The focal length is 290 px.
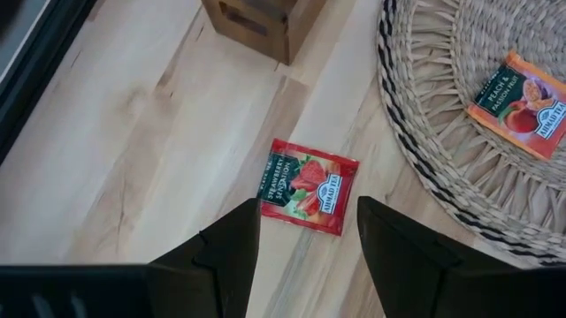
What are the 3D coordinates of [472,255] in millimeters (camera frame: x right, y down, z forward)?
(41, 21, 62)

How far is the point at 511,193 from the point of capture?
0.770 feet

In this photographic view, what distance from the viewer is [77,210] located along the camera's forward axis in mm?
248

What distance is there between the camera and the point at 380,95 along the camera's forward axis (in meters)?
0.252

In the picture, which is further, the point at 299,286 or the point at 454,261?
the point at 299,286

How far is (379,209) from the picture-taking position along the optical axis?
9.3cm

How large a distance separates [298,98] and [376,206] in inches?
6.86

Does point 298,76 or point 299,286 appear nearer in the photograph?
point 299,286

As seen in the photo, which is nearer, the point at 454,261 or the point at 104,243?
the point at 454,261

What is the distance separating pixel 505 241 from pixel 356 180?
12.8 cm

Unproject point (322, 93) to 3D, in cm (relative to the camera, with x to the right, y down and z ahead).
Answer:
(3.4, -6.1, 25.4)

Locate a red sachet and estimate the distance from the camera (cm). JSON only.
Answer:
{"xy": [306, 185], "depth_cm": 24.2}

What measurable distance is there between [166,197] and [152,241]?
0.039 m

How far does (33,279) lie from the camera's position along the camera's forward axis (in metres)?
0.035

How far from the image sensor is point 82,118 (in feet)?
0.851

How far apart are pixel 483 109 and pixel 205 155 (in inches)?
9.43

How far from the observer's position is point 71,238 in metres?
0.245

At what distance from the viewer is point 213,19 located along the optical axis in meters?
0.246
